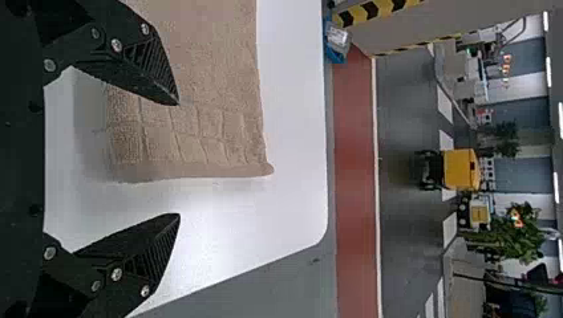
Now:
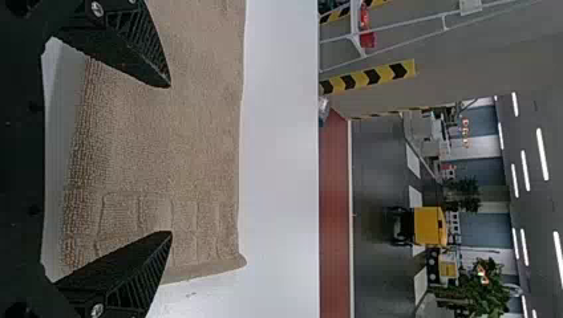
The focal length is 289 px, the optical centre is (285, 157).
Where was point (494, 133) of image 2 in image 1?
[541, 70]
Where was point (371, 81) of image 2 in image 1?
[396, 7]
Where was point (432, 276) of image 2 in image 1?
[462, 221]
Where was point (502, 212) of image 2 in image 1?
[543, 156]
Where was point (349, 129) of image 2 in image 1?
[374, 68]
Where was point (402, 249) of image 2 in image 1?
[432, 194]
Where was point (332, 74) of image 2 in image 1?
[351, 4]
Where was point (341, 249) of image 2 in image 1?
[367, 191]
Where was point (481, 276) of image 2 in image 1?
[515, 220]
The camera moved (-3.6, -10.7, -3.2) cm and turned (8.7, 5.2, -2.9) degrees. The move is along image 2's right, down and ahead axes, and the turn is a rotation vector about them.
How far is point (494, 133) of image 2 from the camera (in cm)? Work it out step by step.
Match in image 1: (541, 70)
Lens distortion: small
Corrected for the turn = (541, 70) rotated by (-8.7, -5.2, 2.9) degrees = (494, 131)
Disparity in y = 131 − 133 = -2 px, too small to triangulate
Depth ≈ 1260.2 cm
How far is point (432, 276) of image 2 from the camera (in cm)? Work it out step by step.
Match in image 1: (462, 221)
Lens distortion: small
Corrected for the turn = (462, 221) rotated by (-8.7, -5.2, 2.9) degrees = (431, 273)
Disparity in y = 273 − 276 = -3 px, too small to triangulate
Depth ≈ 771.8 cm
